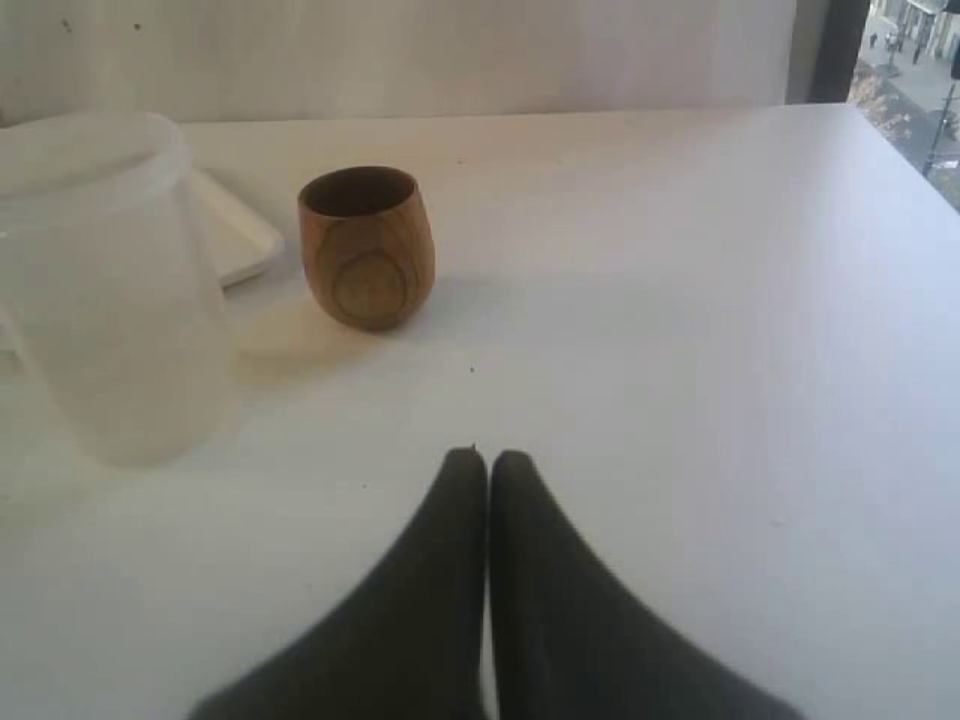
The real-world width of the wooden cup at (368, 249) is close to 3.1 in.
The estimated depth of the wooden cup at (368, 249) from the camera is 16.6 in.
